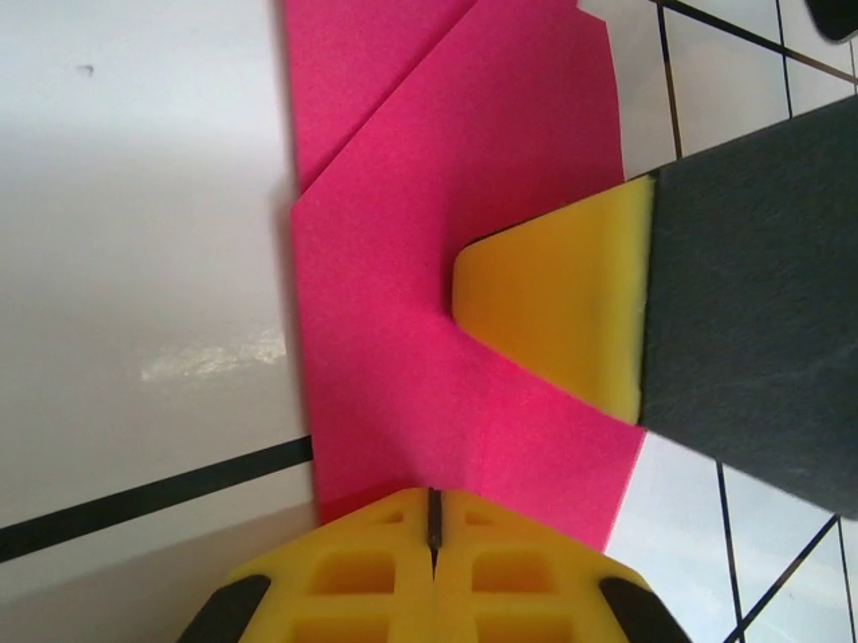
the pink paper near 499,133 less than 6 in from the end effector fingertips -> yes
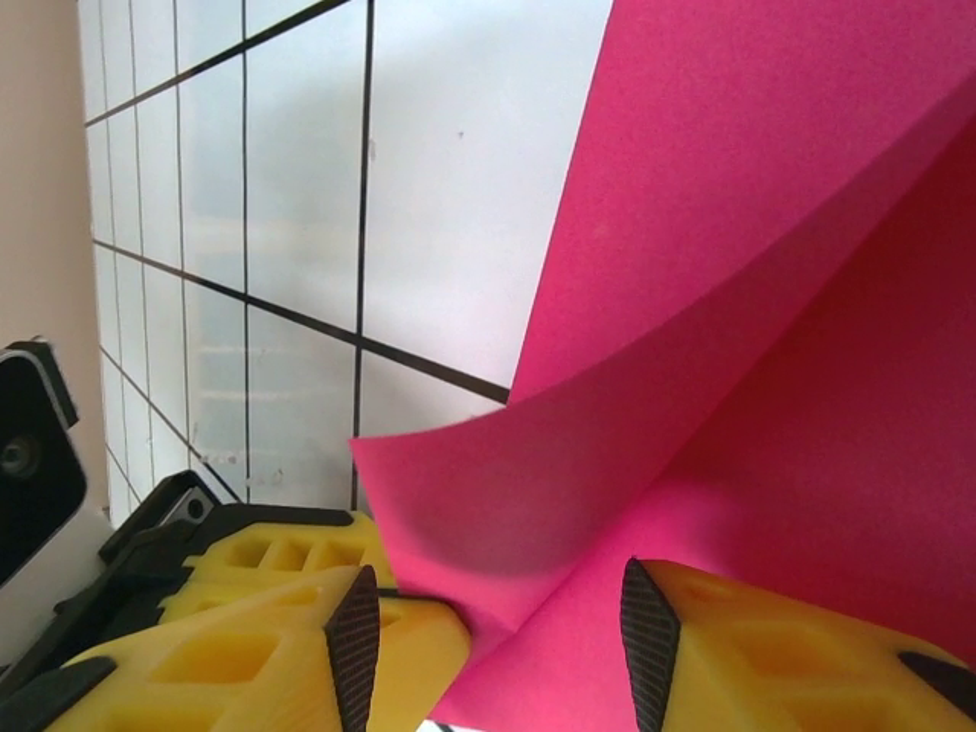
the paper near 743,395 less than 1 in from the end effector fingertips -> no
